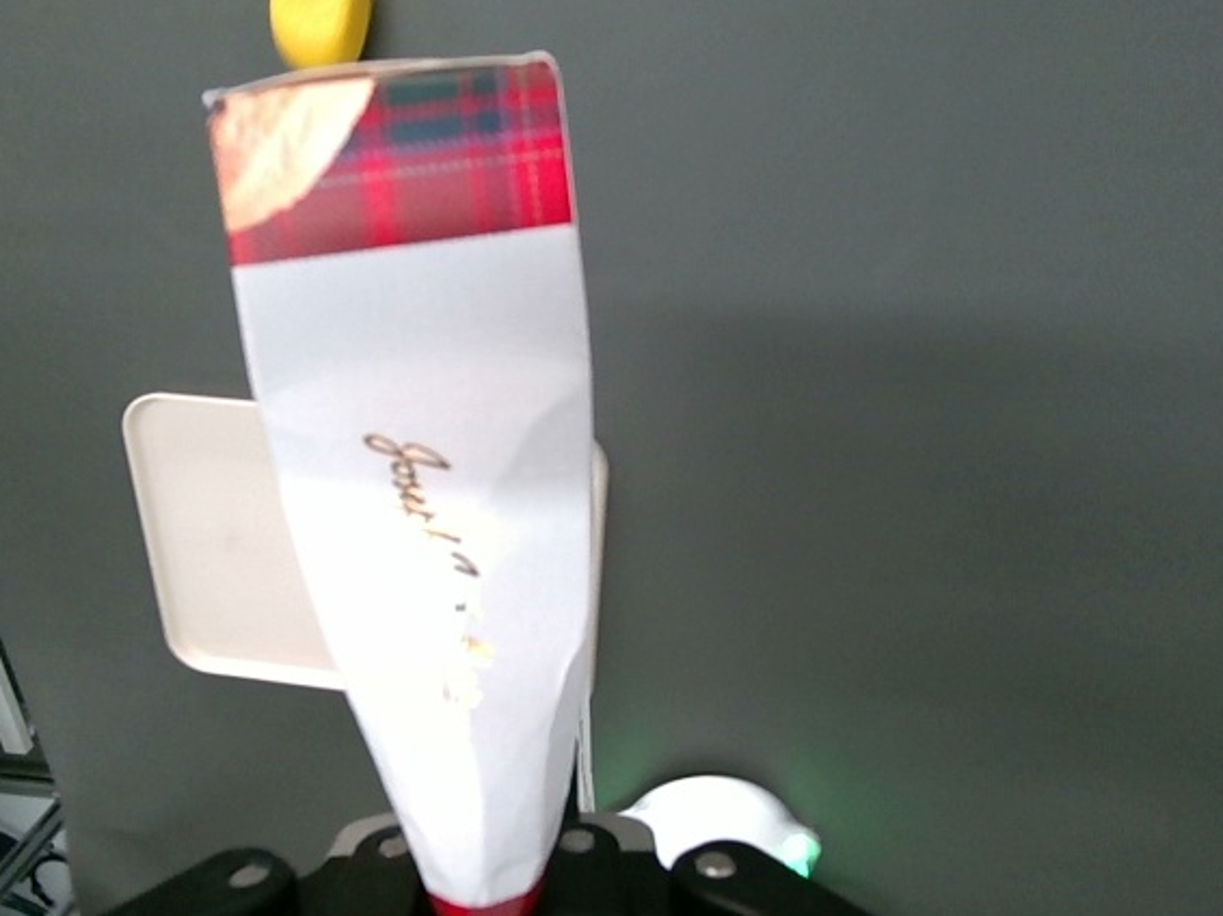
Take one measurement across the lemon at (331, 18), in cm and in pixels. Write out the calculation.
Actual size ≈ 5.7 cm
Endpoints: (271, 18), (368, 18)
Size in pixels = 368 - 271 = 97 px
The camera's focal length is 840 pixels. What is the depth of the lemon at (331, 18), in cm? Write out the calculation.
Depth = focal length · actual size / size in pixels = 840 · 5.7 / 97 = 49.4 cm
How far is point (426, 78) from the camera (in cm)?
9.2
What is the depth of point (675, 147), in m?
0.524
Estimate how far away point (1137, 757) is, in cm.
64.7
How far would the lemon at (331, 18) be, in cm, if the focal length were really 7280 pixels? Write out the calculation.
Depth = focal length · actual size / size in pixels = 7280 · 5.7 / 97 = 427.8 cm
